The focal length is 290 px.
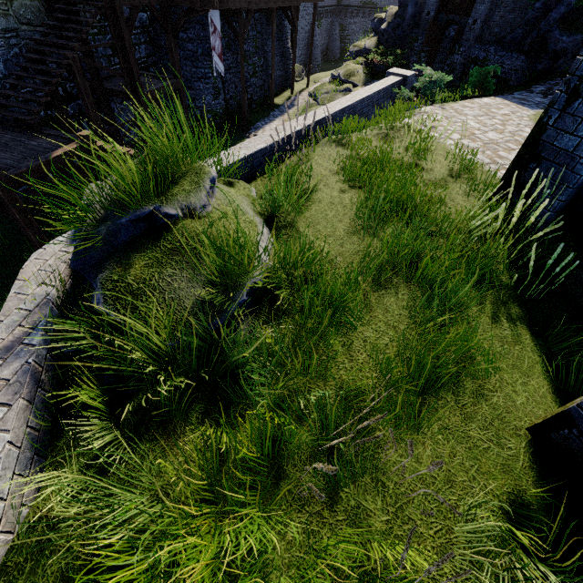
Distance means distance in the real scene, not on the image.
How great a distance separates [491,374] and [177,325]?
314cm

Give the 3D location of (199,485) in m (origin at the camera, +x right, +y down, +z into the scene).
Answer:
(-0.61, 1.29, 1.93)

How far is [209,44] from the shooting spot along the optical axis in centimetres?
1614

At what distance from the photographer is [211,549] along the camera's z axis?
1.79m

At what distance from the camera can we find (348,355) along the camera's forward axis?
2.97 m

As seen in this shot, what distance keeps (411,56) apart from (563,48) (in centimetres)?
899

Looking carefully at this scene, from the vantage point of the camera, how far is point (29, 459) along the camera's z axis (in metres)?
2.51

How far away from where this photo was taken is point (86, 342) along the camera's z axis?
9.55 feet

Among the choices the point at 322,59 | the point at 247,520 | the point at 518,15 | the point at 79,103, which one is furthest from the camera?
the point at 322,59

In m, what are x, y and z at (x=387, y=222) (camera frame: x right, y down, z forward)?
(1.43, -1.02, 4.33)

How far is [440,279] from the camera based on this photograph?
367 centimetres

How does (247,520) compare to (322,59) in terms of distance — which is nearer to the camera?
(247,520)

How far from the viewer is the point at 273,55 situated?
62.8 ft

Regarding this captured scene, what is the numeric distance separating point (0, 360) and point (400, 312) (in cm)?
408

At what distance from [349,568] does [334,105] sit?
33.7 feet

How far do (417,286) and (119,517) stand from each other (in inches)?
141

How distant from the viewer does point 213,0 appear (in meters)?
12.1

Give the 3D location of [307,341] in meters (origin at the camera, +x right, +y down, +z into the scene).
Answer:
(0.17, 0.52, 3.05)

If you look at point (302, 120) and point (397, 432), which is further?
point (302, 120)

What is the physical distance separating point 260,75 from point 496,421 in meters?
26.3

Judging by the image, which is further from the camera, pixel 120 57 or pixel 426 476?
pixel 120 57

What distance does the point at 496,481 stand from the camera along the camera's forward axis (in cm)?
228

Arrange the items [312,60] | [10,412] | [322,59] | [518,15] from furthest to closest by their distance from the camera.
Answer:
[322,59]
[312,60]
[518,15]
[10,412]
